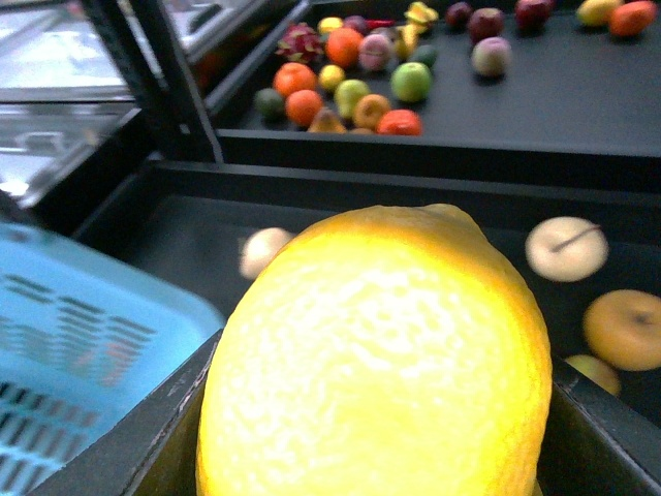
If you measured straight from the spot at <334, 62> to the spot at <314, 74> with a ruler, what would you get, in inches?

3.1 in

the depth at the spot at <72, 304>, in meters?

0.273 m

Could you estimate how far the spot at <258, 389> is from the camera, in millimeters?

62 mm

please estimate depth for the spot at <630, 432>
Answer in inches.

2.6 in

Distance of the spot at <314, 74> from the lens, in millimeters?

1007 mm

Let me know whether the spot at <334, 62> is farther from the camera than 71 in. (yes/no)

no

